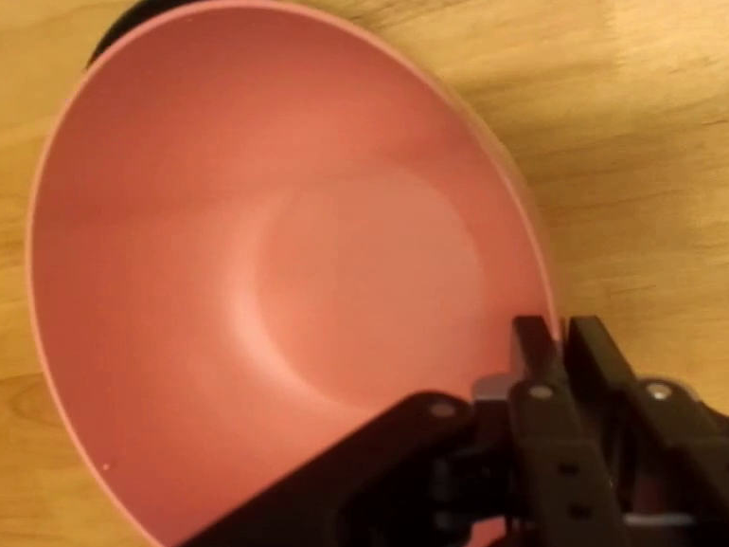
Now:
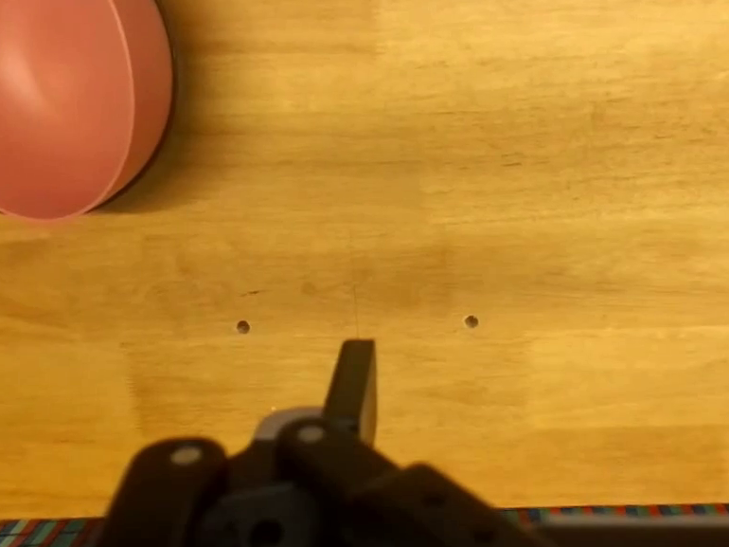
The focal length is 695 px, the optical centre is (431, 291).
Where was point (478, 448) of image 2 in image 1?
out of view
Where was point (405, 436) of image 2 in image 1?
hidden
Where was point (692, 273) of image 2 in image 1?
out of view
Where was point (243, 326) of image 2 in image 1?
hidden
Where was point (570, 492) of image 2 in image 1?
out of view
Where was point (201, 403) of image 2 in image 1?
hidden
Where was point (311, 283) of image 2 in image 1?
hidden
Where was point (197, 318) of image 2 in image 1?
hidden
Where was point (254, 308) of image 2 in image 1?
hidden
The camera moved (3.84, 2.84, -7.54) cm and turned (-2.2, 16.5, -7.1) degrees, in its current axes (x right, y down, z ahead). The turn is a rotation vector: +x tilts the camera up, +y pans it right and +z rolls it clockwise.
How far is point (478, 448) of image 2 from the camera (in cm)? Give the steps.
In image 1: out of view, so can't triangulate
Depth by eye ~ 51.4 cm
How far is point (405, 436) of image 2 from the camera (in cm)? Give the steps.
In image 1: hidden, so can't triangulate
Depth by eye ~ 51.2 cm
